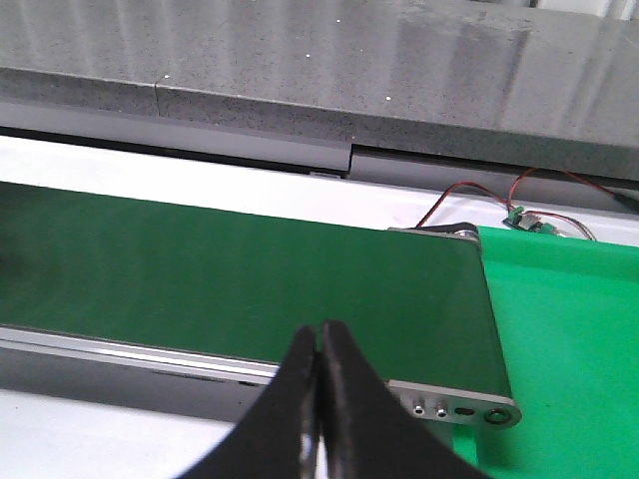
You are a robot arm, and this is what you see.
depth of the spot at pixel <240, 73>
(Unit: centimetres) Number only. 55.8
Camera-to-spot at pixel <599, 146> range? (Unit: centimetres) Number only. 49.3
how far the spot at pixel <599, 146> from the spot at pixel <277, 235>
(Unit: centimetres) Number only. 34.1
